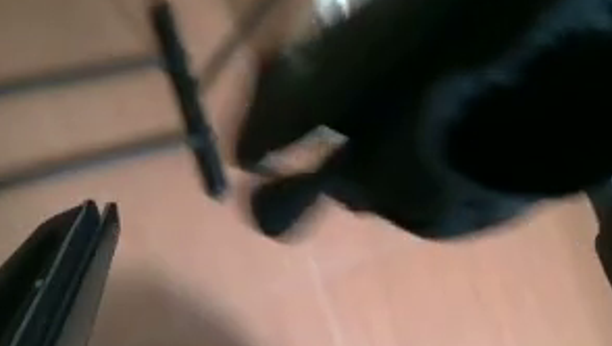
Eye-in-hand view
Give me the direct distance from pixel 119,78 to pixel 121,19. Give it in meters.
approximately 0.12 m
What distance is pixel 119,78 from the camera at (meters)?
approximately 1.33 m
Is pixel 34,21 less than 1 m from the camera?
no
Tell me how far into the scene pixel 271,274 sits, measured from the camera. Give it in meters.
approximately 1.35 m
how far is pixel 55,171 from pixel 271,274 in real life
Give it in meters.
approximately 0.45 m
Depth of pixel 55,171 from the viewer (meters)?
approximately 1.23 m
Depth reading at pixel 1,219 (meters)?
approximately 1.17 m
